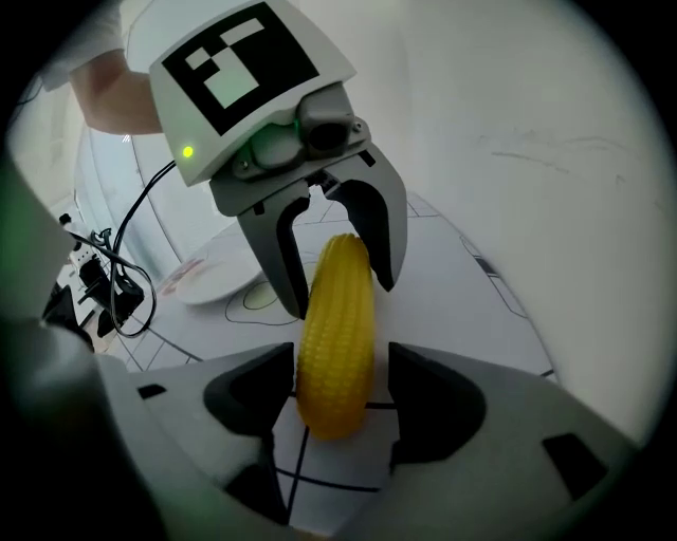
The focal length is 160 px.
What distance is there between the spot at <250, 335> and the spot at <282, 171>? In metres, please. Just the number.
Answer: 0.137
Tell me the depth offset from the spot at <452, 299> to the spot at <234, 256>. In metres, please. Just the number.
Answer: 0.122
Depth reading at the spot at <268, 311>? In metres, please. Just the number.
Answer: 0.151
Report the depth value at the spot at <433, 237>. In metres, please. Just the number.
Answer: 0.218
Estimate the distance that separates the spot at <433, 237> and the spot at <268, 311>. In metres, please. Just the number.
Answer: 0.242
Range to the spot at <199, 324>? In metres, please. Just the number.
Answer: 0.144
